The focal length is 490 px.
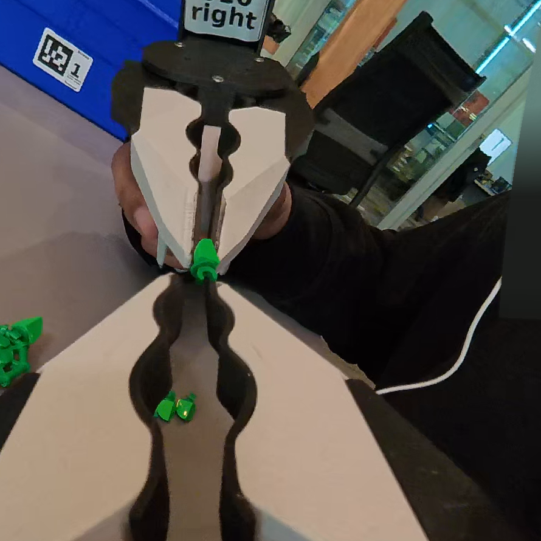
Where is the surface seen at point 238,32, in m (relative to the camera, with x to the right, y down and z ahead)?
(-0.020, -0.116, 0.262)

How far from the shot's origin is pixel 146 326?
0.345 feet

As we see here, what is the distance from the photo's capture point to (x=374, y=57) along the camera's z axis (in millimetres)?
1673

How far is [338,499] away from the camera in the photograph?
0.229ft

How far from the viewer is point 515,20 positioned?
18.727ft

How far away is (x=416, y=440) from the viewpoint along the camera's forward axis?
0.273ft

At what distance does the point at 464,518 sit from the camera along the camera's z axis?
7.0cm

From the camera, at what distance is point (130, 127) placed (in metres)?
0.19

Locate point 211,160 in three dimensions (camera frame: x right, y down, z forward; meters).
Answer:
(-0.031, -0.049, 0.235)

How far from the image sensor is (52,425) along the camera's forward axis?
76mm

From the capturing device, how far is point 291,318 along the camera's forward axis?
391mm
